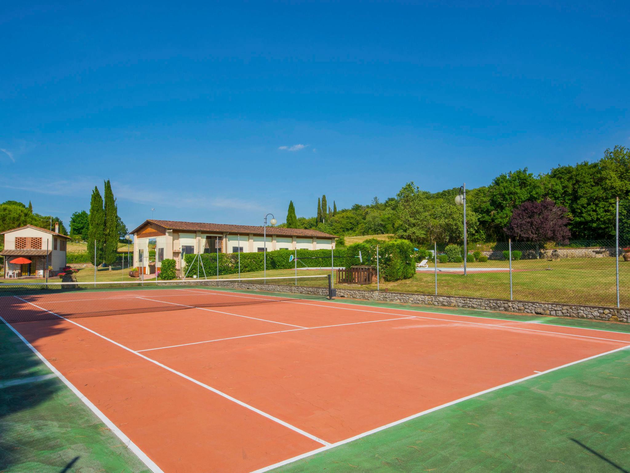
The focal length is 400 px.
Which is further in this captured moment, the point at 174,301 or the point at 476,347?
the point at 174,301

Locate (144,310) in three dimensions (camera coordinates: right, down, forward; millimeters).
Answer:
(-7112, 3097, 16766)

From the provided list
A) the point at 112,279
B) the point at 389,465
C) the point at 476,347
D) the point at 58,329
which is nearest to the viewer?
the point at 389,465

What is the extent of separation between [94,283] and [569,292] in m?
21.3

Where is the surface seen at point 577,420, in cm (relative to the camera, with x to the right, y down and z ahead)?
(330, 231, 507)

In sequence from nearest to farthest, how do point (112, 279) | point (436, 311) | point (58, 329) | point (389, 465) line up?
point (389, 465) < point (58, 329) < point (436, 311) < point (112, 279)

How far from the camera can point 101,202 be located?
5028 centimetres

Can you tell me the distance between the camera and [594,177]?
50812 mm

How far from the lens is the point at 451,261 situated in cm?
4434

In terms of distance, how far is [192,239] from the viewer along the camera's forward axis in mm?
41562

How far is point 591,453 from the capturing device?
4.18 metres

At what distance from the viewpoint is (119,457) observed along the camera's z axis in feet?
13.6

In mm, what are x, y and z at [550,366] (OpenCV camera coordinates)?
(4417, 2438, 7543)

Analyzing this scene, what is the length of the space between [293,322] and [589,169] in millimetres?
53499

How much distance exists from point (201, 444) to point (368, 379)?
318 cm

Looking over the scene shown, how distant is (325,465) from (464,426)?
192 cm

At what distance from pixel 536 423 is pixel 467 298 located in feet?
40.5

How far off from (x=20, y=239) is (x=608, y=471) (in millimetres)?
54933

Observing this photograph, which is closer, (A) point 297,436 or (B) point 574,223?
(A) point 297,436

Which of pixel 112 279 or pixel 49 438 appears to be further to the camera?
pixel 112 279

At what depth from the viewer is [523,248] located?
26.5 m

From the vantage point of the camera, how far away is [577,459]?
4062 mm

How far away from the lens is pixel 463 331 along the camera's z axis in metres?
11.4
